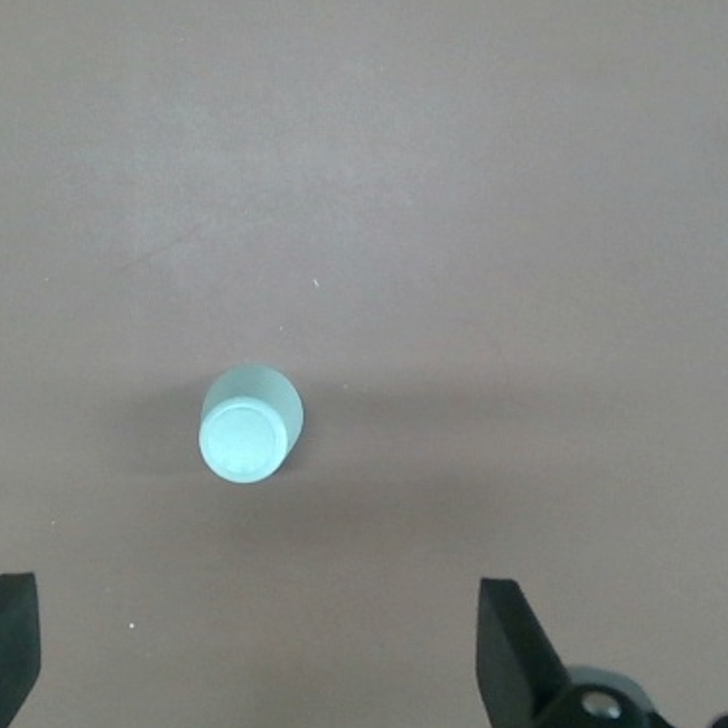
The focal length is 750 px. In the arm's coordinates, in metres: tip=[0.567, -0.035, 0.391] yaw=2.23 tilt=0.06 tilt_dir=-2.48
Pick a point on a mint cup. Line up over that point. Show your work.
Mint cup: at (252, 421)
Spot straight below the gripper: (296, 378)
Error right in the picture ≈ -0.027 m
Error up in the picture ≈ -0.017 m
Picture right, in the arm's axes = (cos(yaw), sin(yaw)) = (cos(2.23), sin(2.23)) = (-0.612, 0.790)
Picture up, in the arm's axes = (-sin(yaw), cos(yaw)) = (-0.790, -0.612)
Move = error right × picture right + error up × picture up = -0.027 × (-0.612, 0.790) + (-0.017) × (-0.790, -0.612) = (0.030, -0.011) m
Target = tip + move = (0.567, -0.035) + (0.030, -0.011) = (0.597, -0.046) m
Length of the move = √(0.030² + (-0.011)²) = 0.032 m
Lined up before moving (within 0.02 m)? 0.032 ≥ 0.02, so no
